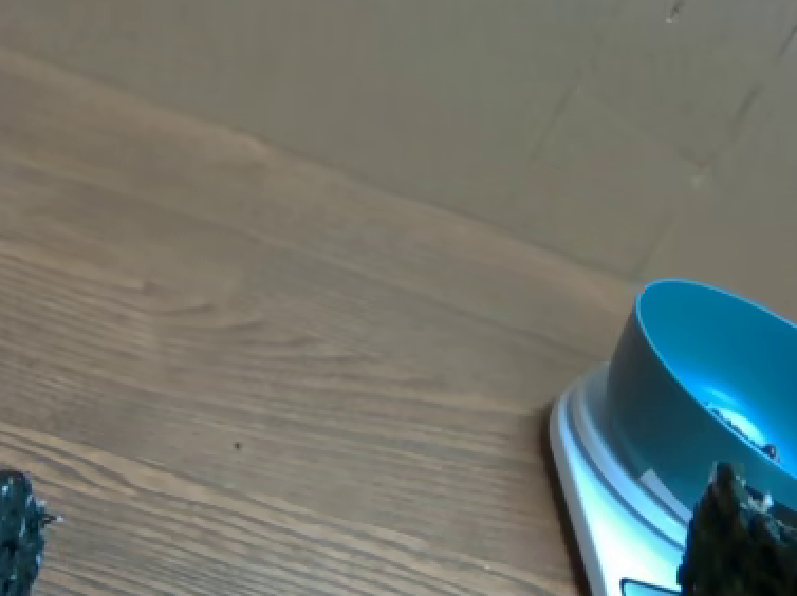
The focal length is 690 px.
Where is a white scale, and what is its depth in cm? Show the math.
Location: (631, 520)
Edge pixels: (574, 529), (677, 501)
Span in the image = √((677 - 574)² + (529 - 501)²) = 107 px
Real span ≈ 4.9 cm
Depth = focal length × real span / span in the image = 690 × 4.9 / 107 = 31.6 cm
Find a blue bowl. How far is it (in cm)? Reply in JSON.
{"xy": [734, 392], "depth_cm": 41.7}
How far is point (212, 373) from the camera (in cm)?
34.5
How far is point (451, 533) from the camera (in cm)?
31.7
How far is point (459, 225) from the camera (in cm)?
61.2
